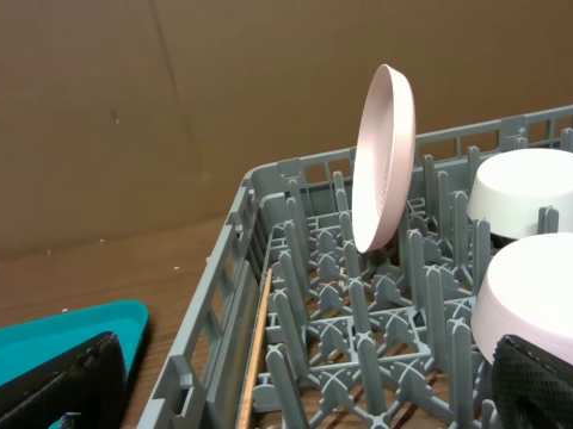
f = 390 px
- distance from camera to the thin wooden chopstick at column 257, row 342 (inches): 13.1
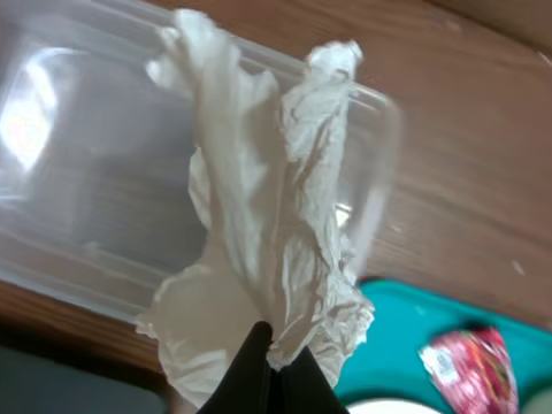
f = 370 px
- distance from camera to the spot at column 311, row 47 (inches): 13.4
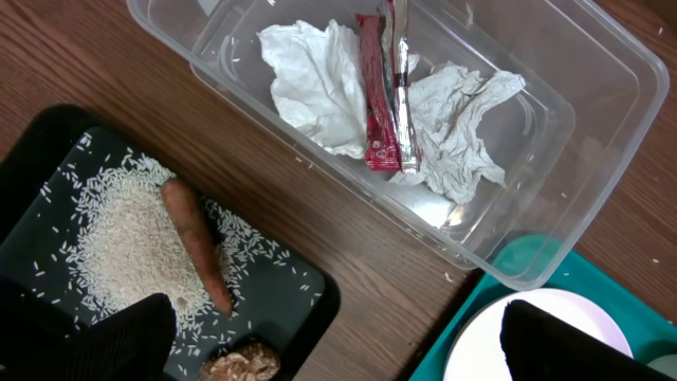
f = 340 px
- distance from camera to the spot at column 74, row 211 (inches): 11.3
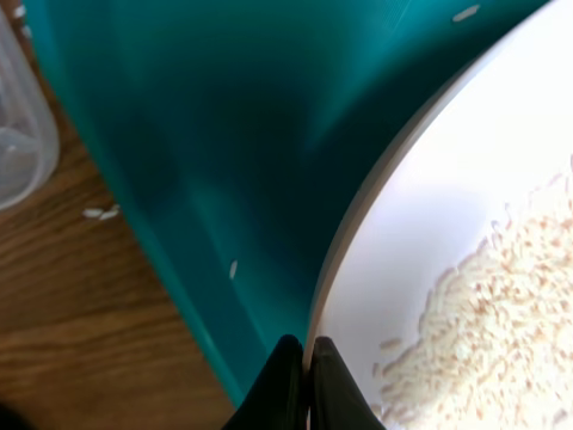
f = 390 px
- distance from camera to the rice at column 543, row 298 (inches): 4.3
